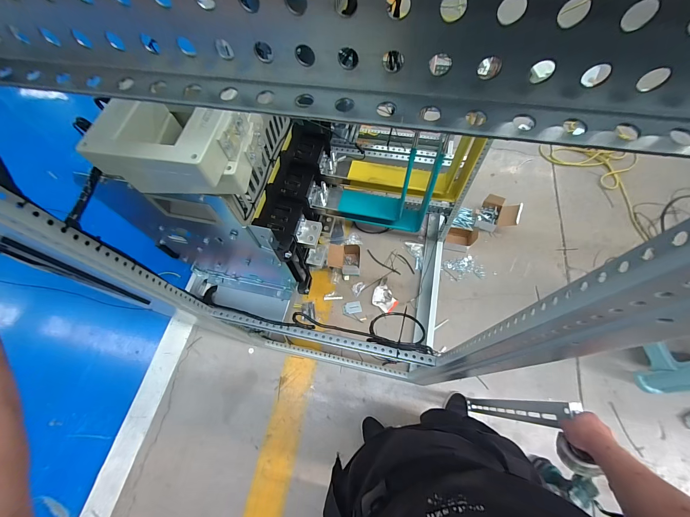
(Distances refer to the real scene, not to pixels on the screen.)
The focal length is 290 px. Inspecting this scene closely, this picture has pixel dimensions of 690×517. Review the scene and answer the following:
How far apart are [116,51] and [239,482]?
1422 mm

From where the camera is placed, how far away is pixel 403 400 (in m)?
1.236

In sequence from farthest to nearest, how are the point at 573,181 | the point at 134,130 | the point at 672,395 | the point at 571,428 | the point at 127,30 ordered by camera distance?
the point at 573,181, the point at 672,395, the point at 571,428, the point at 134,130, the point at 127,30

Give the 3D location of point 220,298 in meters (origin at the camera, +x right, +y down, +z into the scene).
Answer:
(-0.361, 0.117, 0.841)

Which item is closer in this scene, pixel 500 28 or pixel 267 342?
pixel 500 28

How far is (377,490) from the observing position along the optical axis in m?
0.343

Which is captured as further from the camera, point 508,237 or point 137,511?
point 508,237

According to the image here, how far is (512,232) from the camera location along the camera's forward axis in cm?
150.9

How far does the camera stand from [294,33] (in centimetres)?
12.4

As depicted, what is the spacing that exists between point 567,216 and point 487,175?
19.21 inches

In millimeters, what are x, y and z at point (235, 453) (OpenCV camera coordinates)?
(-438, 783, 1166)

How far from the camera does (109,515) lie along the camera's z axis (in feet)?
3.583

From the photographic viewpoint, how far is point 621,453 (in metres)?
0.400

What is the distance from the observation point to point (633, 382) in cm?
127.7

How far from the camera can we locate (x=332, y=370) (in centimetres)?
129.0

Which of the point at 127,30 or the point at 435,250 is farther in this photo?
the point at 435,250

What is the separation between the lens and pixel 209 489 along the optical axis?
1108 millimetres

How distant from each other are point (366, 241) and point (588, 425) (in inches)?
46.60

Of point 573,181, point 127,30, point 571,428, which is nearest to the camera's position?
point 127,30

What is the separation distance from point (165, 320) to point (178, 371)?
10.31 inches

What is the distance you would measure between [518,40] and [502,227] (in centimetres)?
162.5

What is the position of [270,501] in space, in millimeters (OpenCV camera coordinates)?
(-281, 916, 1093)

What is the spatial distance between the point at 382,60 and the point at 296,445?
1.368 meters
